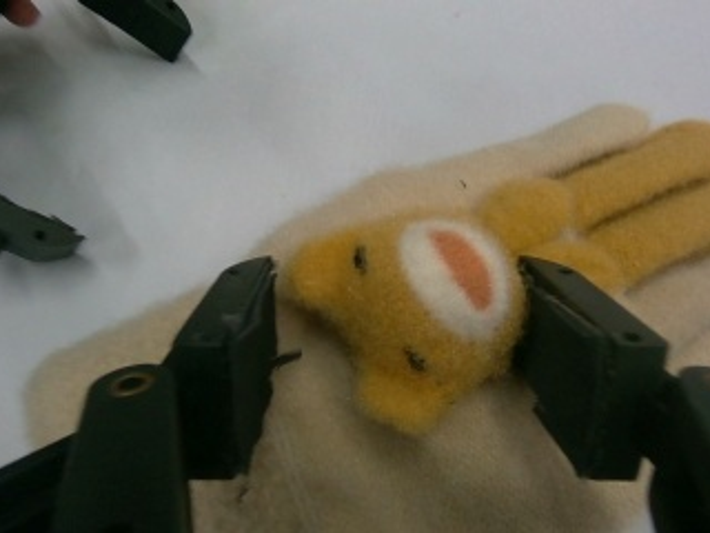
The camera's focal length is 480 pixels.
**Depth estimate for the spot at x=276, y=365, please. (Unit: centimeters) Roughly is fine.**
11 cm

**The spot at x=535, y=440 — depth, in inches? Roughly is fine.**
4 in

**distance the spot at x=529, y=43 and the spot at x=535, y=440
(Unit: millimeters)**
156 mm

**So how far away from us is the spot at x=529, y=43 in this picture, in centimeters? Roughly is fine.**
19 cm

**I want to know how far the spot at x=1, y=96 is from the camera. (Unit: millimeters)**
194 mm

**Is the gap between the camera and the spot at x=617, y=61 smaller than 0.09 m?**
no

